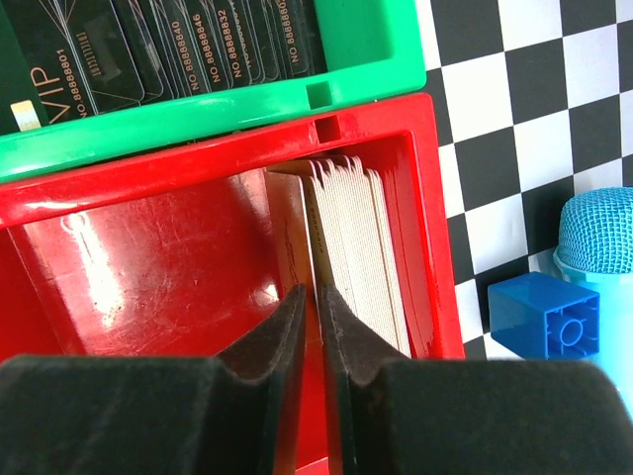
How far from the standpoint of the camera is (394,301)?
0.504ft

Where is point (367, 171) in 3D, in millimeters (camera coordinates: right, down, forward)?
(18, -25, 141)

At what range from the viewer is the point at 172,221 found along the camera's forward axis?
0.175 metres

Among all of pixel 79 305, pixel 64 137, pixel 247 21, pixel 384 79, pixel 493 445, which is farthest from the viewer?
pixel 79 305

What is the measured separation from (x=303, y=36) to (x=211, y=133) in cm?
8.1

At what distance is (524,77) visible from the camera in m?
0.191

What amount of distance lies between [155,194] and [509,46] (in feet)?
0.589

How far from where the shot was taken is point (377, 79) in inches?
4.43

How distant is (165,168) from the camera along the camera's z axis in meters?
0.099

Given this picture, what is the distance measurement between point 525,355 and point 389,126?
0.141m

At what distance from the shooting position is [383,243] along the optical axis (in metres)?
0.147

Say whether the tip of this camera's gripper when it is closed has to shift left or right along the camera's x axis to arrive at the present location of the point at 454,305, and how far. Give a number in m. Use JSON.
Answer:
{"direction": "right", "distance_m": 0.051}

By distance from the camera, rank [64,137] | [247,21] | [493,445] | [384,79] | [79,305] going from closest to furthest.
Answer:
[493,445]
[64,137]
[384,79]
[247,21]
[79,305]

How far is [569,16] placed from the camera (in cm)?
19.1

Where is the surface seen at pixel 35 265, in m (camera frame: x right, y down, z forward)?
(-0.120, 0.010, 0.163)

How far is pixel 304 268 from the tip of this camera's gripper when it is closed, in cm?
1.2

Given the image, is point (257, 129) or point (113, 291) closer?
point (257, 129)

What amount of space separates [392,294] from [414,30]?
0.301 ft

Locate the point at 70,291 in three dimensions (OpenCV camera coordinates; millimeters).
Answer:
(-108, 22, 169)

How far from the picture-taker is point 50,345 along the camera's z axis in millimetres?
165

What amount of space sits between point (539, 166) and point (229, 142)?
0.571ft

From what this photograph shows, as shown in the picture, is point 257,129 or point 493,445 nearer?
point 493,445

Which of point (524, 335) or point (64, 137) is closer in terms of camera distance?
point (64, 137)

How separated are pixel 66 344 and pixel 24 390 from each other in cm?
17.0

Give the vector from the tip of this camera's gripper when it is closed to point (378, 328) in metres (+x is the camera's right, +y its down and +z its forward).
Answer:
(0.026, 0.015, 0.006)

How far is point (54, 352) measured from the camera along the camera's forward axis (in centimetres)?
16.7

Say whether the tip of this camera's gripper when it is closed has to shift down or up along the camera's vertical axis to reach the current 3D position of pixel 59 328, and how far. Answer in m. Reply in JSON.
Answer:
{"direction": "down", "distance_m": 0.019}
